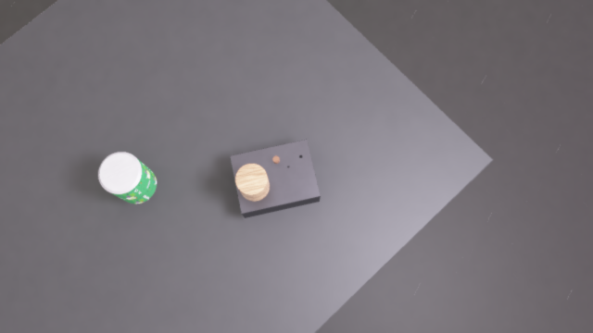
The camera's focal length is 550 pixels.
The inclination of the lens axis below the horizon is 77°.
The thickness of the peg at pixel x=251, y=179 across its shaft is 0.053 m.
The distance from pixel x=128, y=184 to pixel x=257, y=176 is 0.220 m.
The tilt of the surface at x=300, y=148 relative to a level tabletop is 0°.
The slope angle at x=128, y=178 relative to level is 0°.
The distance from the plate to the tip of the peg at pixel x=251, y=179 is 0.064 m.
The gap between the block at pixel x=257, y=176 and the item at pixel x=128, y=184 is 0.149 m.
